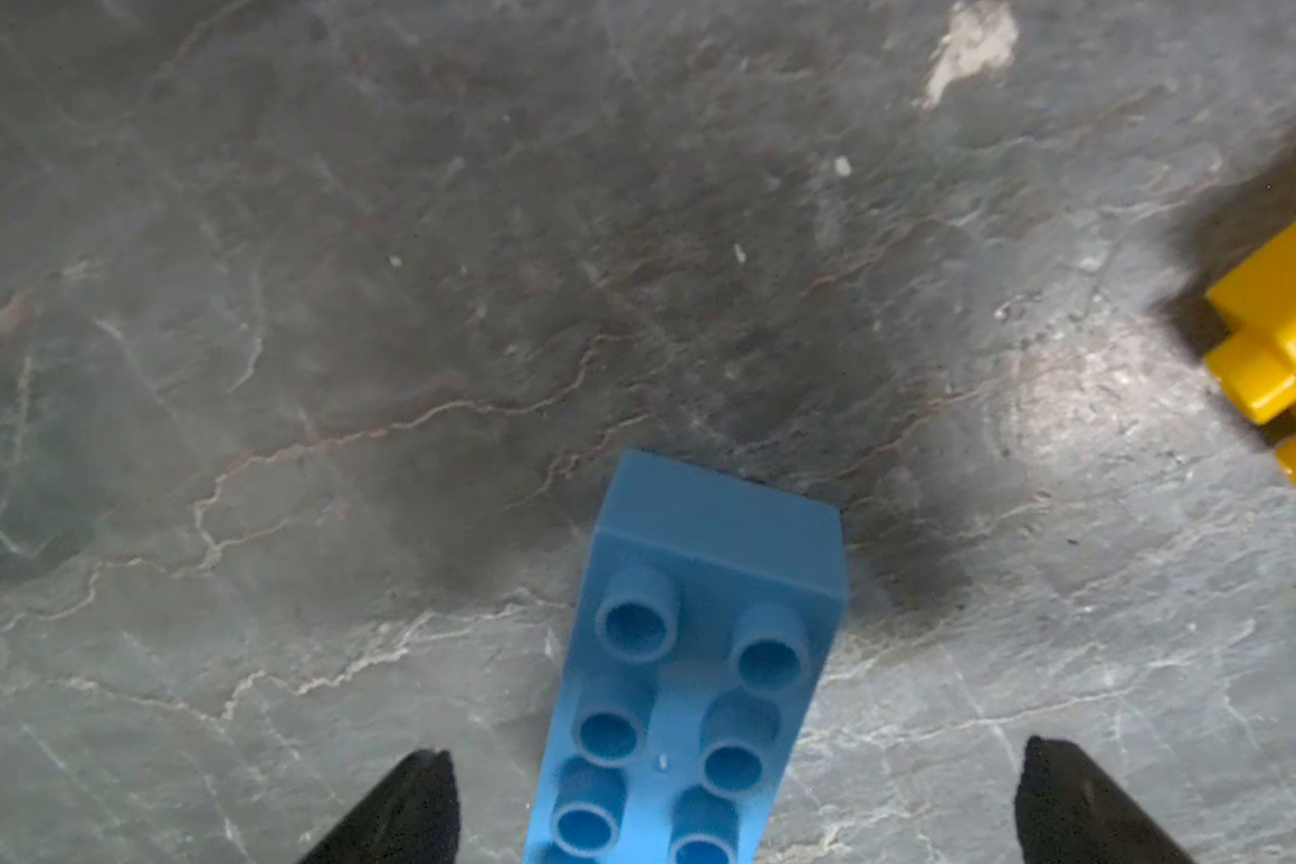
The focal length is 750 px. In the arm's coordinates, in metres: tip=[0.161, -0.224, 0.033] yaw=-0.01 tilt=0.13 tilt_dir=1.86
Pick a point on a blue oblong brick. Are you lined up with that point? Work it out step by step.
Blue oblong brick: pixel (683, 710)
Going straight down, the gripper lands at: (739, 799)
Offset right in the image: about -0.007 m
Offset up in the image: about 0.010 m
Image right, in the arm's axes = (cos(yaw), sin(yaw)) = (cos(-0.01), sin(-0.01)) = (1.000, -0.010)
Image up, in the arm's axes = (-sin(yaw), cos(yaw)) = (0.010, 1.000)
Move = offset right * image right + offset up * image up = -0.007 * (1.000, -0.010) + 0.010 * (0.010, 1.000) = (-0.007, 0.010) m
Target = tip + move = (0.161, -0.224) + (-0.007, 0.010) = (0.154, -0.214) m
Length of the move = sqrt((-0.007)^2 + 0.010^2) = 0.012 m
Lined up (within 0.02 m)? 0.012 < 0.02, so yes
